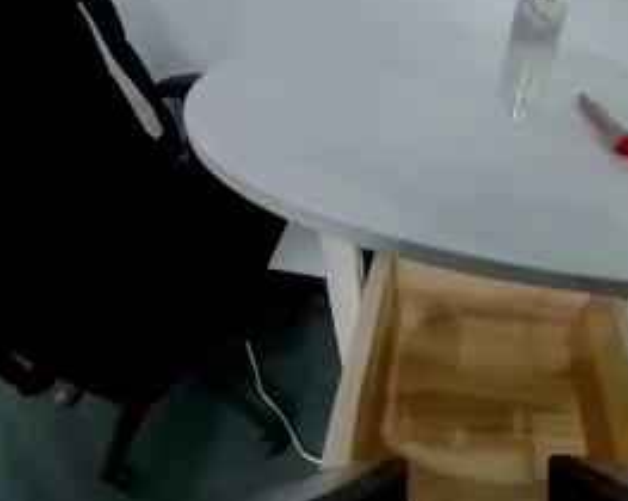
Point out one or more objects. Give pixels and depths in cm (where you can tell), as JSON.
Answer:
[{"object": "small clear bottle", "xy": [536, 46]}, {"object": "white table", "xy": [380, 146], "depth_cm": 18.4}, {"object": "slim pink makeup stick", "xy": [610, 127], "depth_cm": 18.3}, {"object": "light wooden drawer", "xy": [490, 397], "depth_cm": 29.9}]

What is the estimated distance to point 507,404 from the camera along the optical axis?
289mm

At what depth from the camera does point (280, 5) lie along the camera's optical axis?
0.66 meters

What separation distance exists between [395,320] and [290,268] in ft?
2.66

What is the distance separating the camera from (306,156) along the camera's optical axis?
0.18 metres

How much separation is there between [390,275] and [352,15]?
535 mm

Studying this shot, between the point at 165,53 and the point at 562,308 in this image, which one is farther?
the point at 165,53

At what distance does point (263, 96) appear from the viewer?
259 mm

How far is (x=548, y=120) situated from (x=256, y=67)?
0.25m

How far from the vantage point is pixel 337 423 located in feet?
0.70

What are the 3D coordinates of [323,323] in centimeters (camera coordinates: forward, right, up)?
(112.8, 2.4, -22.2)

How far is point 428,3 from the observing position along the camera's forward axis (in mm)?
546

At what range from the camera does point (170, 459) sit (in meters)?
0.93

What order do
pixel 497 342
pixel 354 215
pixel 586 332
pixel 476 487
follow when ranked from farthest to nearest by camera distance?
pixel 497 342 → pixel 586 332 → pixel 476 487 → pixel 354 215

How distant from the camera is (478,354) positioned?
336 millimetres

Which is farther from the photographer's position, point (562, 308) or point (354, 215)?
point (562, 308)

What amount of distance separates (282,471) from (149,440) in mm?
405

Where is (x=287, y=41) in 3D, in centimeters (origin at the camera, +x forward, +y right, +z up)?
(41.2, -4.3, 23.8)
